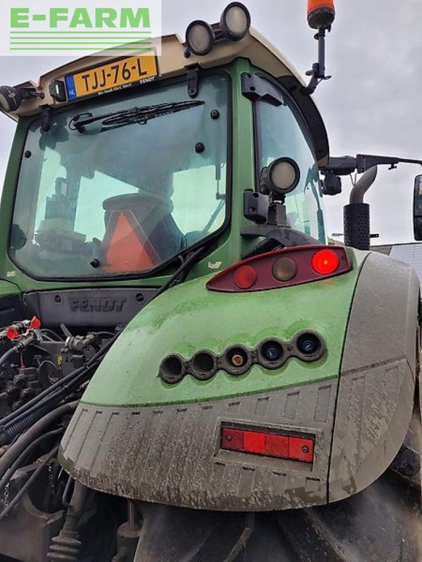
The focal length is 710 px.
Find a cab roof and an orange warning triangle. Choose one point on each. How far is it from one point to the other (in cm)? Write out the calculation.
Cab roof: at (213, 58), depth ≈ 340.2 cm
Orange warning triangle: at (126, 249), depth ≈ 360.4 cm
Offset in the image plane ≈ 100.6 cm
Depth offset = 360.4 − 340.2 = 20.2 cm
Distance = √(offset in the image plane² + depth offset²) = √(100.6² + 20.2²) = 102.6 cm
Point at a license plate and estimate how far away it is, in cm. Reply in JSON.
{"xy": [112, 76], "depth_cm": 369.1}
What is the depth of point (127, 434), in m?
2.526
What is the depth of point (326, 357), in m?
2.458
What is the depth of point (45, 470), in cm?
304.4
